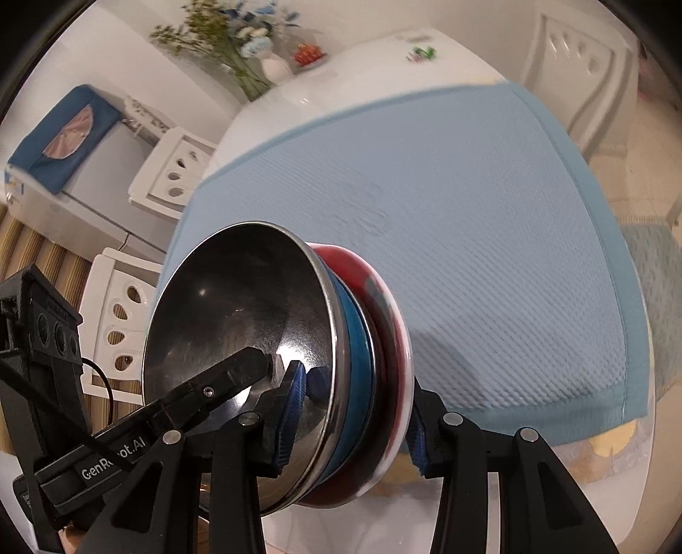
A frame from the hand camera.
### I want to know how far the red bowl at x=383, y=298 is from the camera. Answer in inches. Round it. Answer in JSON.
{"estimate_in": 4}

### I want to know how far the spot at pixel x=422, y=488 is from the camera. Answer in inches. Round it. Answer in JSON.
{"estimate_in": 7}

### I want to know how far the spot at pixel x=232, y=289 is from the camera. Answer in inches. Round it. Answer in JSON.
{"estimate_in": 5}

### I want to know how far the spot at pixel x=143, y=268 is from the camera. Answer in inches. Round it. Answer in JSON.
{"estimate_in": 21}

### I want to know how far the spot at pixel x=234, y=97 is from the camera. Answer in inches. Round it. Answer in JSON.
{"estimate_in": 29}

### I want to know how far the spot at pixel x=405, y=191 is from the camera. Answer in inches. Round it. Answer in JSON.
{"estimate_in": 11}

